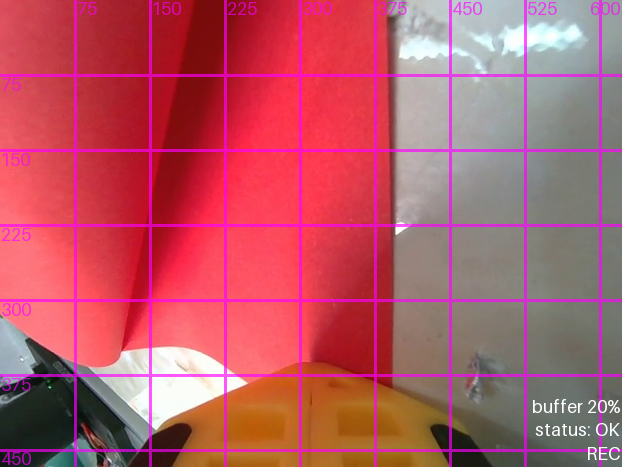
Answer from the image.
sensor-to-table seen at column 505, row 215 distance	0.049 meters
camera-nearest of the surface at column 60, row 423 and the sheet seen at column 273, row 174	The sheet seen at column 273, row 174
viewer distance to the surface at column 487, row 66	0.044 meters
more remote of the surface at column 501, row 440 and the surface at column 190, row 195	The surface at column 190, row 195
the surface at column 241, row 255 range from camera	0.089 meters
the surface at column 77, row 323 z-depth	0.109 meters
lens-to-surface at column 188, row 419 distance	0.065 meters
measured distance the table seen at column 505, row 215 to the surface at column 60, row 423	0.391 meters
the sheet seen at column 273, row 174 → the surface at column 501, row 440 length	0.061 meters
